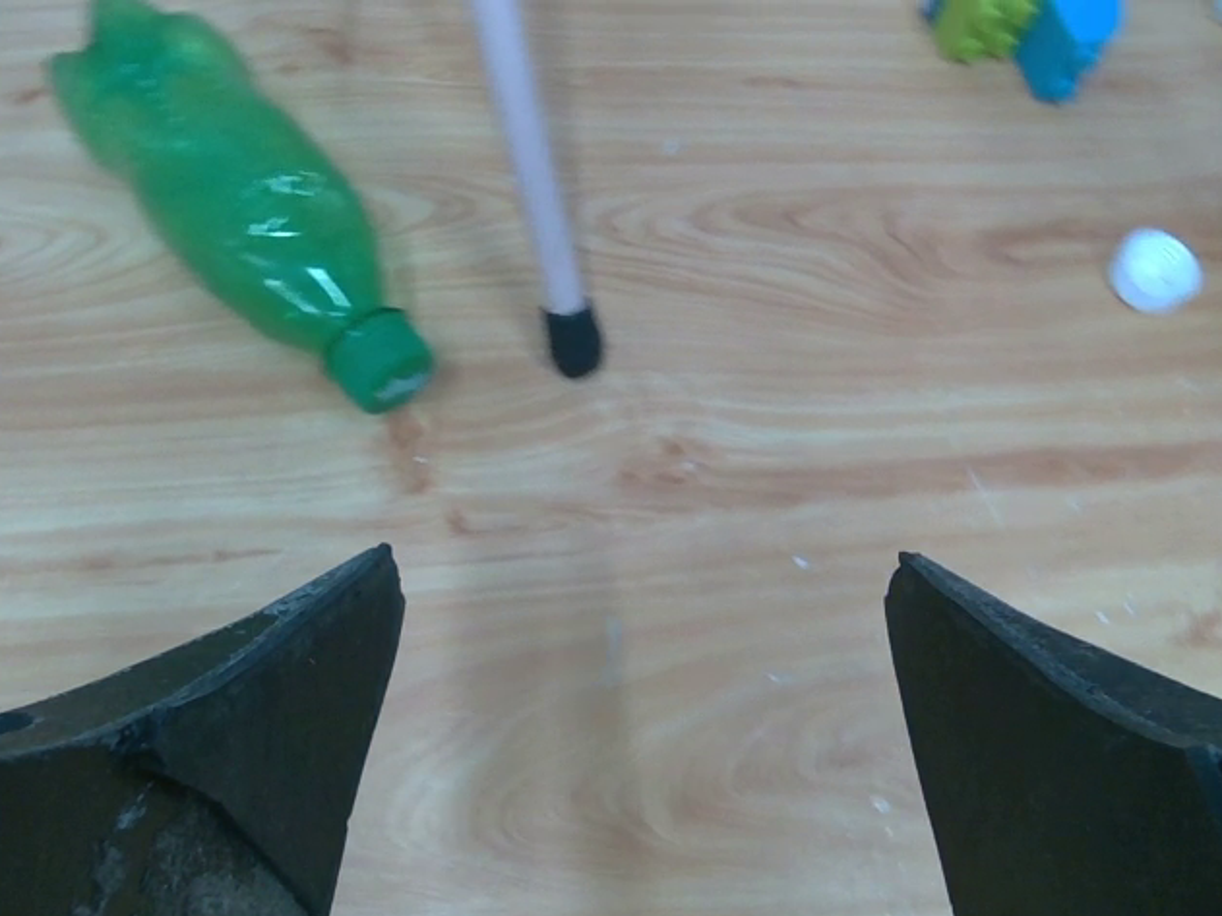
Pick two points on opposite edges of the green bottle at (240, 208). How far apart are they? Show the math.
True span ≈ 5.5 cm
Edges: (182, 259), (316, 144)
Span in the image = √((316 − 182)² + (259 − 144)²) = 177 px
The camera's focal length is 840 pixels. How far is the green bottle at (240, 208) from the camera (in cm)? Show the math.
Distance = focal length × true span ÷ span in the image = 840 × 5.5 ÷ 177 = 26.1 cm
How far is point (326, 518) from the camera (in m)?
0.28
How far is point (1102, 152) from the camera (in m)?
0.35
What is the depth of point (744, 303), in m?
0.32
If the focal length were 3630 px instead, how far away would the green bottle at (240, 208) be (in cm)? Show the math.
Distance = focal length × true span ÷ span in the image = 3630 × 5.5 ÷ 177 = 112.8 cm
